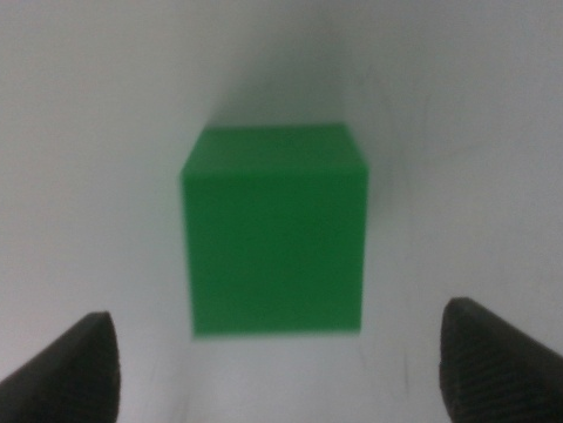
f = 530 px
When the surface at column 97, row 233 and the green cube at column 276, row 229 are compared by camera distance, the farther is the surface at column 97, row 233.
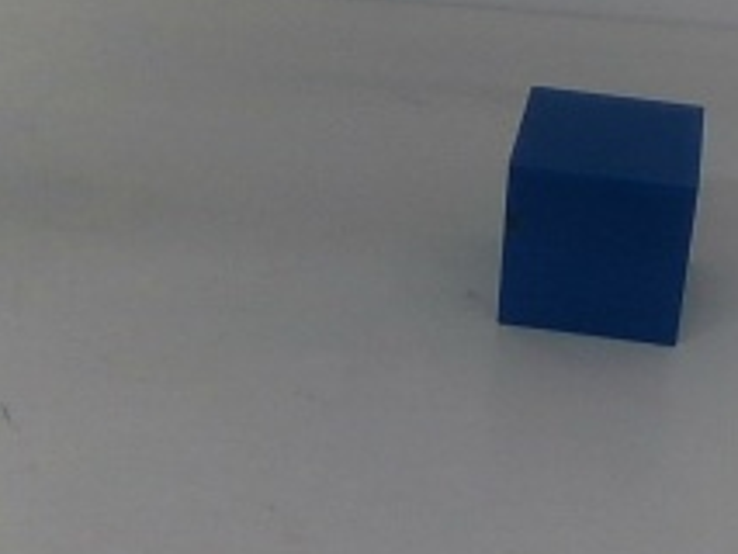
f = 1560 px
When the surface at column 254, row 327 and the surface at column 140, row 514 are compared by camera distance, the farther is the surface at column 254, row 327.
